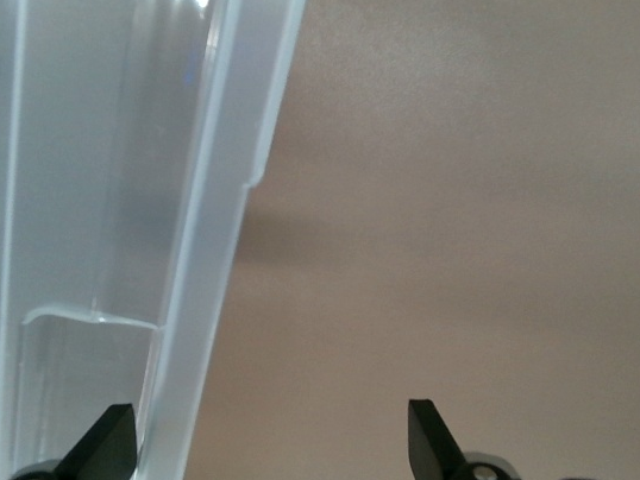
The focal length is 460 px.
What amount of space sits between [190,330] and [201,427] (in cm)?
26.9

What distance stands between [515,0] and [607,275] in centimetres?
20.7

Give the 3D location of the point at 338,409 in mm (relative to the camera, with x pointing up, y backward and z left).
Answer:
(-135, -366, -14)

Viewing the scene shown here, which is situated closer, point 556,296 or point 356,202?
point 356,202

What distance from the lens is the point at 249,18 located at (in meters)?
0.099

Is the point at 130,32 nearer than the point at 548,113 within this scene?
Yes

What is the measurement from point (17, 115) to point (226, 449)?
28.7cm

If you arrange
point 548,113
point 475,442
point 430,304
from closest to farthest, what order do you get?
1. point 548,113
2. point 430,304
3. point 475,442

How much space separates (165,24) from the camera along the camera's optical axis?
0.852 ft

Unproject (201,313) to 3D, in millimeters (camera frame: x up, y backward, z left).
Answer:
(-20, -126, 33)

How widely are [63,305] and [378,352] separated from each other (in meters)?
0.228

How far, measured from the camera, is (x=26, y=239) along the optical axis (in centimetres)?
29.0

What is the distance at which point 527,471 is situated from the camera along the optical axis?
1.341ft

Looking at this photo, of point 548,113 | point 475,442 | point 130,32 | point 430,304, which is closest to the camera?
point 130,32

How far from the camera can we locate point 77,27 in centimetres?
25.6

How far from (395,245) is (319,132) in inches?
3.71

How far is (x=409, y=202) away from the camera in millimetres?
312

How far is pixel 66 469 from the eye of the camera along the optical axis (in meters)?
0.111

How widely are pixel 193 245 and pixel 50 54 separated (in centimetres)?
21.8

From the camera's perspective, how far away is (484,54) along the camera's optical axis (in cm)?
28.3

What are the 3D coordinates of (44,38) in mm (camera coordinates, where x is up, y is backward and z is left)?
(116, -256, 158)

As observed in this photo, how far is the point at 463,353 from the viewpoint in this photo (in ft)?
1.179

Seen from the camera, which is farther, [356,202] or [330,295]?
[330,295]
